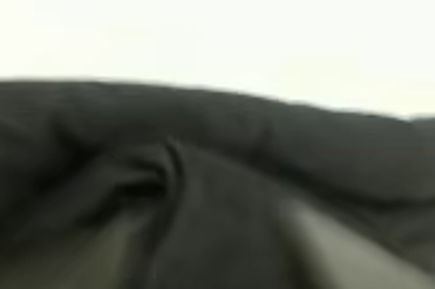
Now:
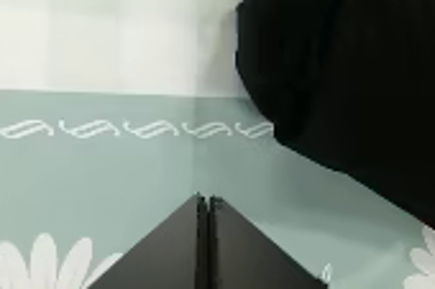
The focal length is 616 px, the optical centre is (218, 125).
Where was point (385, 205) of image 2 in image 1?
out of view
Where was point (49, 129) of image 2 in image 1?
out of view
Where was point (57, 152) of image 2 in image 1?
out of view
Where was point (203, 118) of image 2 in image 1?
out of view
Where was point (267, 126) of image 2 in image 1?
out of view
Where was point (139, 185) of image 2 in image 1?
out of view
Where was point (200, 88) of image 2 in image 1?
out of view
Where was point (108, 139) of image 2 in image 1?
out of view
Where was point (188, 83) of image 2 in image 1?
out of view
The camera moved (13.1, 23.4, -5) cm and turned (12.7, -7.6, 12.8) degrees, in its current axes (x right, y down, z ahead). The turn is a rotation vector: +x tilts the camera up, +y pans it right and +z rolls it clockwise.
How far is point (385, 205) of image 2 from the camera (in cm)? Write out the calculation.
In image 1: out of view, so can't triangulate
Depth by eye ≈ 41.6 cm
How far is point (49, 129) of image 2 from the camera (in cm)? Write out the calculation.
In image 1: out of view, so can't triangulate
Depth by eye ≈ 30.3 cm
